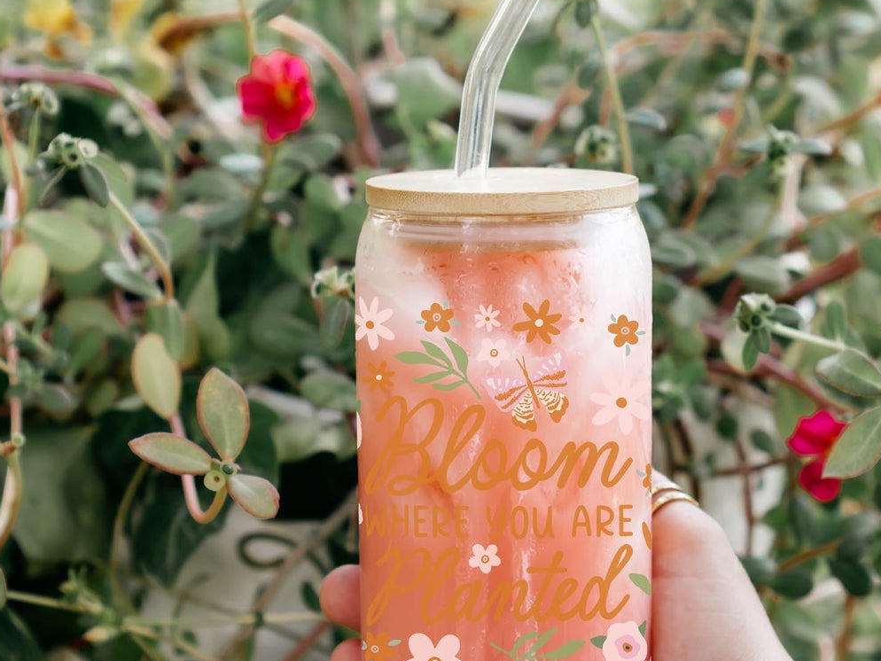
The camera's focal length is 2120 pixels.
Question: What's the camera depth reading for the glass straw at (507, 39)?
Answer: 20.9 inches

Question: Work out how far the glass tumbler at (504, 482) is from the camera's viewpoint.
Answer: 20.6 inches

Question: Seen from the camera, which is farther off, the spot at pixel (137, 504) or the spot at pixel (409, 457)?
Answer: The spot at pixel (137, 504)

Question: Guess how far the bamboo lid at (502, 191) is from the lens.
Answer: 19.9 inches

